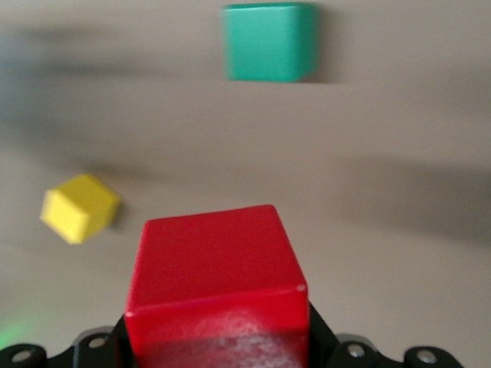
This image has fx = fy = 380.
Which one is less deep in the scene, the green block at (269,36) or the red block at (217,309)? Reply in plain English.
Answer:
Between the green block at (269,36) and the red block at (217,309), the one more in the foreground is the red block.
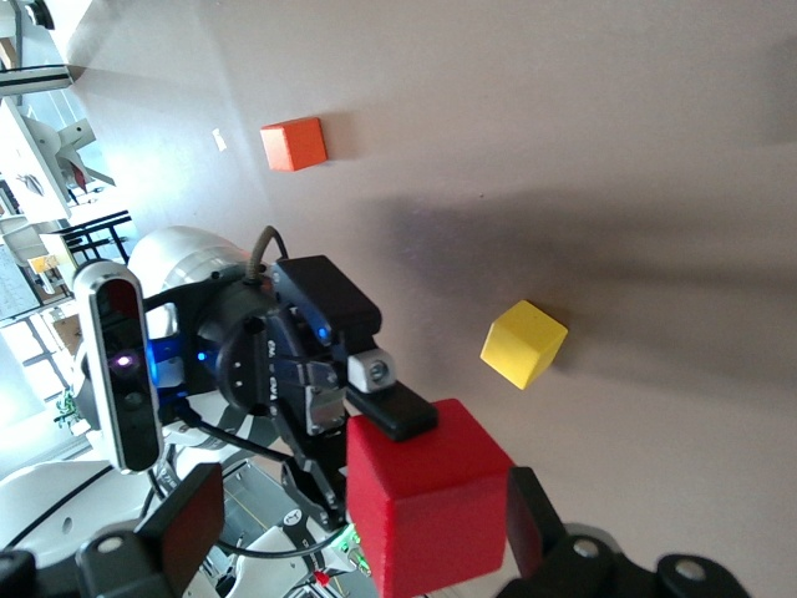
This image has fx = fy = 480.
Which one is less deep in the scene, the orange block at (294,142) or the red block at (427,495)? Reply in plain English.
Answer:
Between the orange block at (294,142) and the red block at (427,495), the one more in the foreground is the red block.
